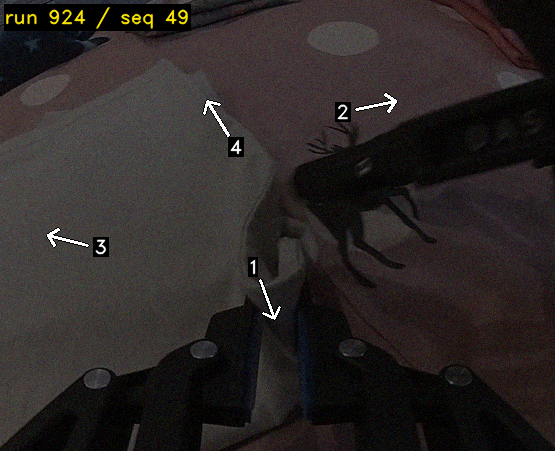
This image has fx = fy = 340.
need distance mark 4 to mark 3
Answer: 5.6 in
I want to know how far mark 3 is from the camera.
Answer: 6.8 in
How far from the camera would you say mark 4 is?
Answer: 9.1 in
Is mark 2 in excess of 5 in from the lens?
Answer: yes
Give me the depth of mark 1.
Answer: 4.2 in
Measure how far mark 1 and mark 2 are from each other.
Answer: 7.7 in
